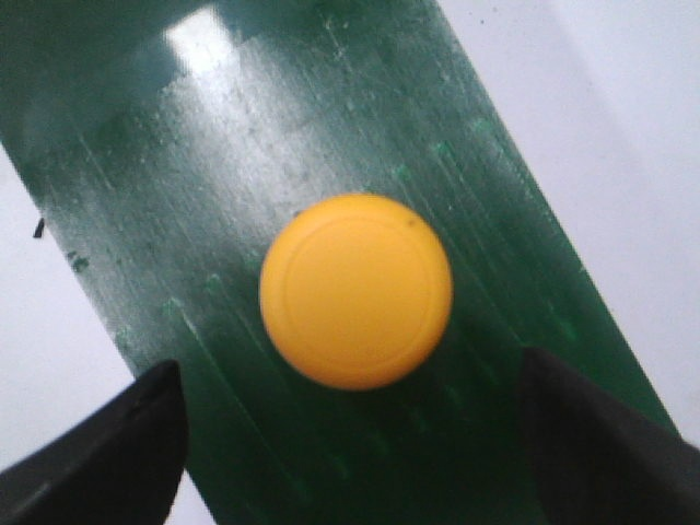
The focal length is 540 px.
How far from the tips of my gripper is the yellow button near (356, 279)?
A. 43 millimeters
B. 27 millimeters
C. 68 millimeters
B.
